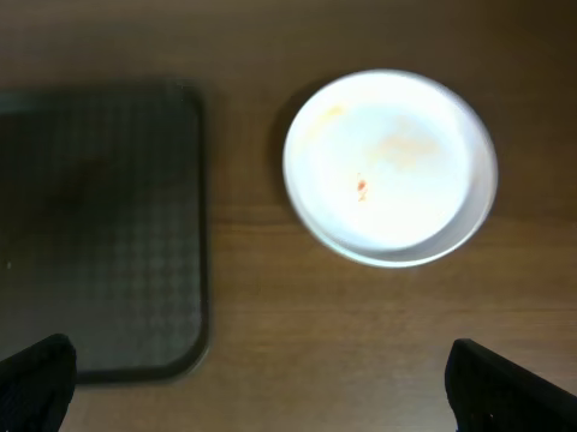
Question: what depth is pixel (454,310) at
(in millimeters)
Answer: ~348 millimetres

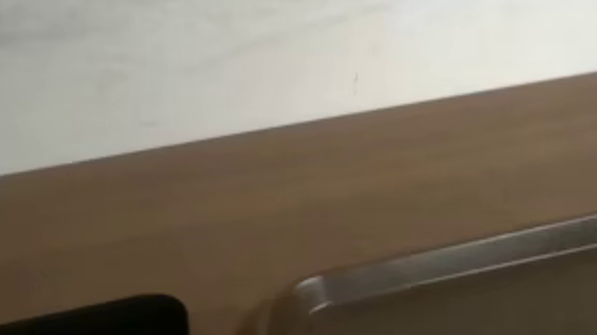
Question: what depth is pixel (394,316) at
(in millimeters)
Answer: ~375 millimetres

